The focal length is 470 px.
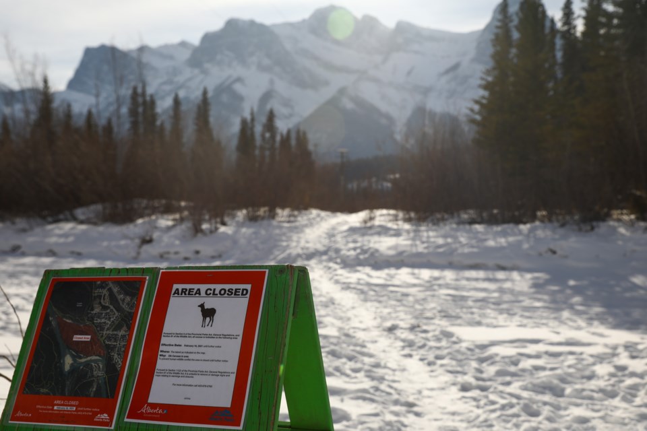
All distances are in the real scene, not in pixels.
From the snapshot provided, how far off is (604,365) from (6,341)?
19.0 ft

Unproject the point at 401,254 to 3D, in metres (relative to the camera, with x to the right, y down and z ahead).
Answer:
(2.13, 1.08, 12.98)

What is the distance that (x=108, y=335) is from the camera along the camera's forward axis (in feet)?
7.17

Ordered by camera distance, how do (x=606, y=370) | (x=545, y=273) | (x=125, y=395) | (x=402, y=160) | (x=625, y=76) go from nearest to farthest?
(x=125, y=395)
(x=606, y=370)
(x=545, y=273)
(x=625, y=76)
(x=402, y=160)

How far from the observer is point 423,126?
2253 cm

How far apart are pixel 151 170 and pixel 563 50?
40152mm

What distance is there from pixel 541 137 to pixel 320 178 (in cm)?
2613

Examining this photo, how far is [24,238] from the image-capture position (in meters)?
17.7

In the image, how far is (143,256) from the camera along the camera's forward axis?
14938 millimetres

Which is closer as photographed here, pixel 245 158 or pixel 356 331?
pixel 356 331

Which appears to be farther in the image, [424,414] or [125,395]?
[424,414]

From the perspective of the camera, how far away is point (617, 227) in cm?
1334

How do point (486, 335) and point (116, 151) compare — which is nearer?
point (486, 335)

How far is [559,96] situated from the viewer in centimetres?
3192

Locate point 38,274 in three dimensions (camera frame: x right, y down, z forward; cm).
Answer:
(-633, 131, 1054)

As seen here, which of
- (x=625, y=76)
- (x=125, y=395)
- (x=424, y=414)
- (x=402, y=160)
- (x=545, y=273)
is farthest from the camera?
(x=402, y=160)

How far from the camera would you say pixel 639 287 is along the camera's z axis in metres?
8.63

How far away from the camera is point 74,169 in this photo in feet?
69.2

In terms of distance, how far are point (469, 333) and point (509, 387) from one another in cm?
181

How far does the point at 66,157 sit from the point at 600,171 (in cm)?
2125

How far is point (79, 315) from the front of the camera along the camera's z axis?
2.25 metres

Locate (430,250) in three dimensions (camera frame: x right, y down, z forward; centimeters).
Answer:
(294, 96, 1307)

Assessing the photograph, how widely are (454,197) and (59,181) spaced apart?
17.1 meters
